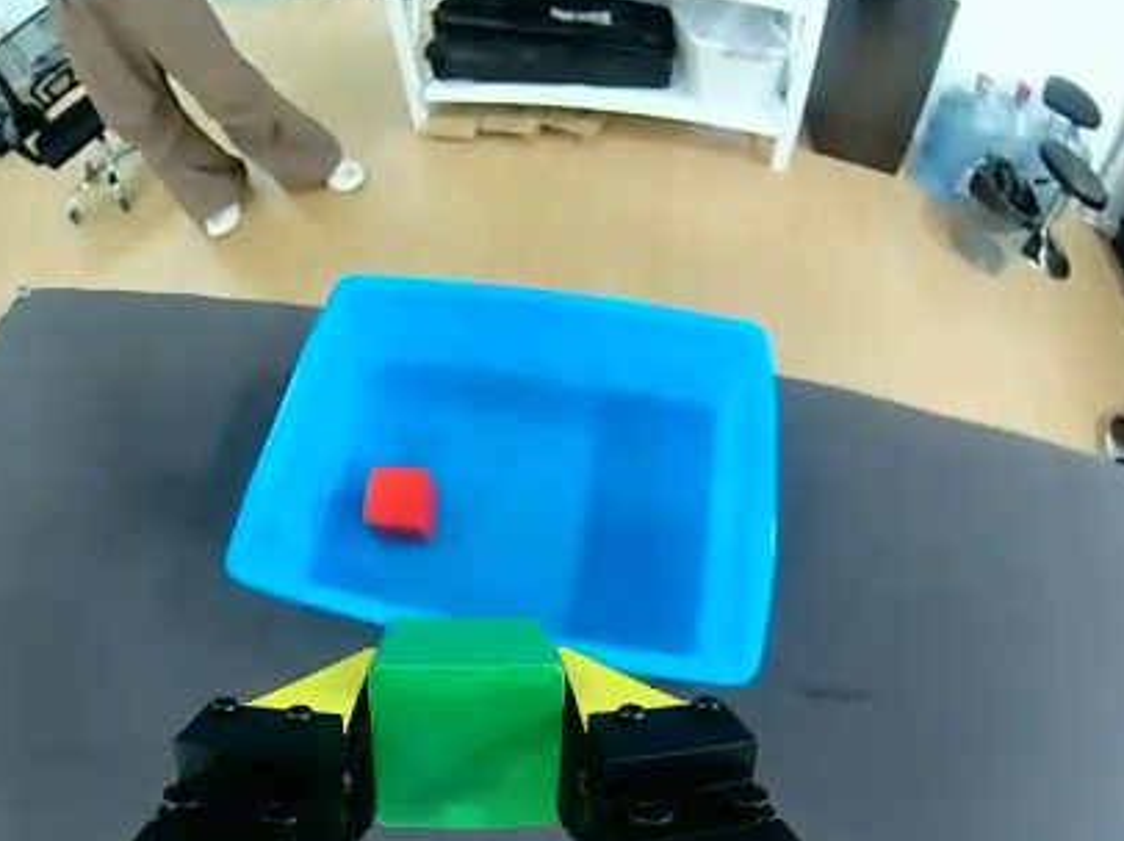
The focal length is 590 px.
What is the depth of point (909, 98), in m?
1.123
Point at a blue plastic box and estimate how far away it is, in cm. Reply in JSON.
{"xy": [593, 432], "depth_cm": 31.9}
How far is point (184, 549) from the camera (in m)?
0.320
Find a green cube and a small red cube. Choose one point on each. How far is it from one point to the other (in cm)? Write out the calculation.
Green cube: pixel (466, 690), depth ≈ 9.5 cm
Small red cube: pixel (397, 496), depth ≈ 28.2 cm
Gap across the image ≈ 4.4 cm
Depth gap = 28.2 - 9.5 = 18.7 cm
Total distance = √(gap across the image² + depth gap²) = √(4.4² + 18.7²) = 19.2 cm
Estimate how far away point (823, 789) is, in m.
0.222
